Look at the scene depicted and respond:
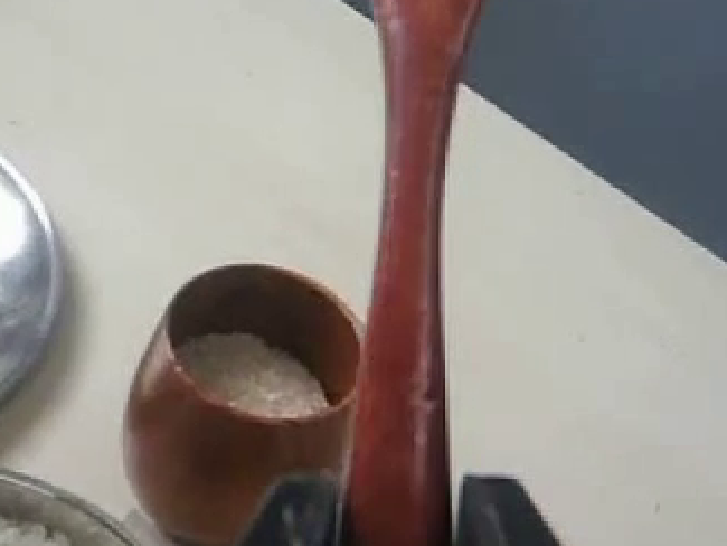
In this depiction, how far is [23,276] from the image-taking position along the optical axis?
424 mm

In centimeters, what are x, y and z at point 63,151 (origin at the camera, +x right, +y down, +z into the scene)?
(-13.6, -5.5, 50.8)

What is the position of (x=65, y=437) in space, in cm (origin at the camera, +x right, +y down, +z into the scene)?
(-10.4, 5.8, 39.4)

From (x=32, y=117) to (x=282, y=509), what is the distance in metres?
0.447

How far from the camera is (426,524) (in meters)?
0.105

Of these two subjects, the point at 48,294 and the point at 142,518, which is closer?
the point at 142,518

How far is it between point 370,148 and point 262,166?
66mm

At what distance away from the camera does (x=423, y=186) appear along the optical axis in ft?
0.397

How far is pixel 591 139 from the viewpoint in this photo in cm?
86.2

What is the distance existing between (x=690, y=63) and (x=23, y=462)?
1.894 ft

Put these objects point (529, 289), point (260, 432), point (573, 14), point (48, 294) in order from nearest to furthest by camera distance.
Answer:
point (260, 432)
point (48, 294)
point (529, 289)
point (573, 14)

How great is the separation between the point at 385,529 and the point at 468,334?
39.2cm

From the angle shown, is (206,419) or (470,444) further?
(470,444)

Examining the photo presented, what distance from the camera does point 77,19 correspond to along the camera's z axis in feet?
1.924

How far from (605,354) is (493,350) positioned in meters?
0.058

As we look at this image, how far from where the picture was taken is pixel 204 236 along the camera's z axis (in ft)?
1.613

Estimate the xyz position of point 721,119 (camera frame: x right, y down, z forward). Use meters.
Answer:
(0.260, -0.111, 0.792)

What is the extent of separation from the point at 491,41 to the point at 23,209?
51.5 centimetres

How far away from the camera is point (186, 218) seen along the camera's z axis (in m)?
0.497

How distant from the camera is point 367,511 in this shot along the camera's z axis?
106 millimetres

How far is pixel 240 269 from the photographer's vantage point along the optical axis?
0.364 meters

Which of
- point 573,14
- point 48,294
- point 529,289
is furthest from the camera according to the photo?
point 573,14

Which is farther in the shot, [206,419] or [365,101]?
[365,101]
